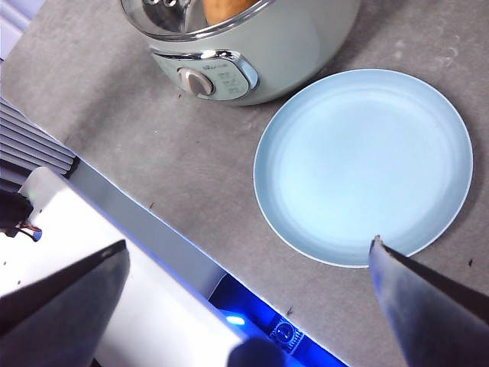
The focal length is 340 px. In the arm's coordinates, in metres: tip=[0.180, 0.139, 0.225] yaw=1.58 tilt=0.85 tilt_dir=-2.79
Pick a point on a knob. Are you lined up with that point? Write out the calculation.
Knob: at (195, 83)
Where the gripper would land if lowered vertically: (333, 299)
Error right in the image ~ -0.106 m
Error up in the image ~ 0.204 m
Image right, in the arm's axes = (cos(yaw), sin(yaw)) = (cos(1.58), sin(1.58)) = (-0.009, 1.000)
Image up, in the arm's axes = (-sin(yaw), cos(yaw)) = (-1.000, -0.009)
Move = error right * image right + error up * image up = -0.106 * (-0.009, 1.000) + 0.204 * (-1.000, -0.009) = (-0.203, -0.108) m
Target = tip + move = (0.180, 0.139) + (-0.203, -0.108) = (-0.023, 0.031) m
Length of the move = sqrt((-0.203)**2 + (-0.108)**2) = 0.230 m
Lined up (within 0.02 m)? 0.230 >= 0.02, so no
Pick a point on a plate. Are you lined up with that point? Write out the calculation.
Plate: at (364, 157)
Where the gripper would land if lowered vertically: (333, 299)
Error right in the image ~ 0.044 m
Error up in the image ~ 0.134 m
Image right, in the arm's axes = (cos(yaw), sin(yaw)) = (cos(1.58), sin(1.58)) = (-0.009, 1.000)
Image up, in the arm's axes = (-sin(yaw), cos(yaw)) = (-1.000, -0.009)
Move = error right * image right + error up * image up = 0.044 * (-0.009, 1.000) + 0.134 * (-1.000, -0.009) = (-0.134, 0.043) m
Target = tip + move = (0.180, 0.139) + (-0.134, 0.043) = (0.046, 0.182) m
Length of the move = sqrt((-0.134)**2 + 0.043**2) = 0.141 m
Lined up (within 0.02 m)? 0.141 >= 0.02, so no
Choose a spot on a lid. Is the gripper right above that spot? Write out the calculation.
Lid: at (177, 21)
Where the gripper would land if lowered vertically: (333, 299)
Error right in the image ~ -0.143 m
Error up in the image ~ 0.312 m
Image right, in the arm's axes = (cos(yaw), sin(yaw)) = (cos(1.58), sin(1.58)) = (-0.009, 1.000)
Image up, in the arm's axes = (-sin(yaw), cos(yaw)) = (-1.000, -0.009)
Move = error right * image right + error up * image up = -0.143 * (-0.009, 1.000) + 0.312 * (-1.000, -0.009) = (-0.311, -0.146) m
Target = tip + move = (0.180, 0.139) + (-0.311, -0.146) = (-0.131, -0.007) m
Length of the move = sqrt((-0.311)**2 + (-0.146)**2) = 0.344 m
Lined up (within 0.02 m)? 0.344 >= 0.02, so no
